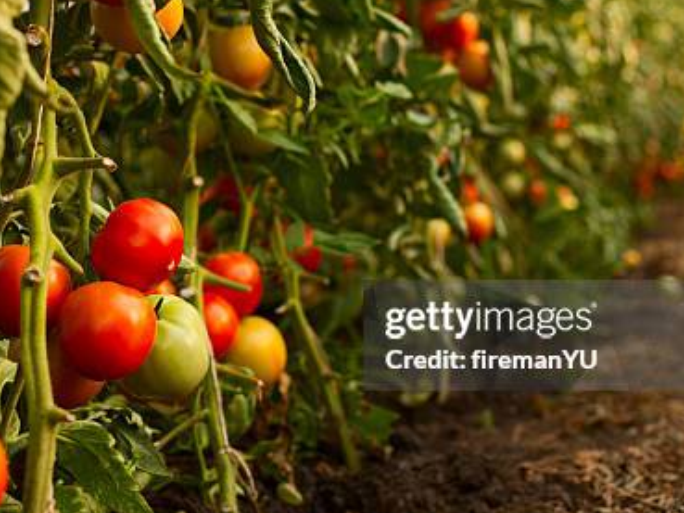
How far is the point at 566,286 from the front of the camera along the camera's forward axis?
2.17 metres

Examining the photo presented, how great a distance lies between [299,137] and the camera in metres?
1.35

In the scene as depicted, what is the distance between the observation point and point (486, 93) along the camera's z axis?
209 cm

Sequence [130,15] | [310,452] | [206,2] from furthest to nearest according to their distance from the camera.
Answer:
[310,452] → [206,2] → [130,15]

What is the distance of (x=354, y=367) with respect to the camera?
167 cm

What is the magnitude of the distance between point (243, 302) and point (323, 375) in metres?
0.27

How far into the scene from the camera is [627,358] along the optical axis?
2.53 m

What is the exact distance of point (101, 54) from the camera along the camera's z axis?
1.14 m

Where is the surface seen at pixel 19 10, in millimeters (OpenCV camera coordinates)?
(-180, -138, 648)

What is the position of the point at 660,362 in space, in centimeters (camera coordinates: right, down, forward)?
(66, 22, 251)

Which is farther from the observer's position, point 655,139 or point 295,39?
point 655,139

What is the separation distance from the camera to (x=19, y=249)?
2.67ft

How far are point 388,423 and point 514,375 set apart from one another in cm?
35

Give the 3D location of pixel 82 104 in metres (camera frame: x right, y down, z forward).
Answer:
(-0.27, -0.16, 1.21)

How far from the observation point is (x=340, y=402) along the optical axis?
1606 millimetres

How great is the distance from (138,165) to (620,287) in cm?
136

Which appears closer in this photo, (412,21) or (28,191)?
(28,191)

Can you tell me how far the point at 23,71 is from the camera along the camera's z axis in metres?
0.65

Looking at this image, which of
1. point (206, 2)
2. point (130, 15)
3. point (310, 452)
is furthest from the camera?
point (310, 452)

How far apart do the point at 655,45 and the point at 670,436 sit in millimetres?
3680

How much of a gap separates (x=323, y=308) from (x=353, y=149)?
435 millimetres

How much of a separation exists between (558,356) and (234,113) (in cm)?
87

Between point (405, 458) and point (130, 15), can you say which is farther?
point (405, 458)
